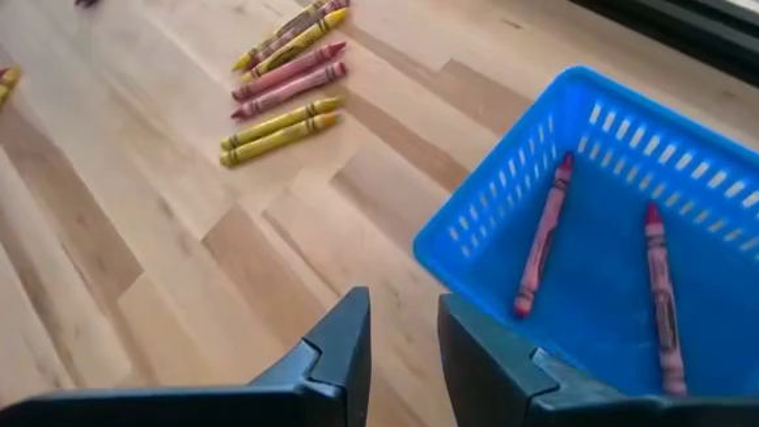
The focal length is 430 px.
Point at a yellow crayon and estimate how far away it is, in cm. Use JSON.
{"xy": [237, 156], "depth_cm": 30.0}
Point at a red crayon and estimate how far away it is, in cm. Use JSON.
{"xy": [530, 280], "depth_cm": 21.4}
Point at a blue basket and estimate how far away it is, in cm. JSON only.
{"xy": [649, 157], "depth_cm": 19.3}
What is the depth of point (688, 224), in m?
0.202
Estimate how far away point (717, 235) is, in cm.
19.6
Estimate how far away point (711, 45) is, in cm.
22.1
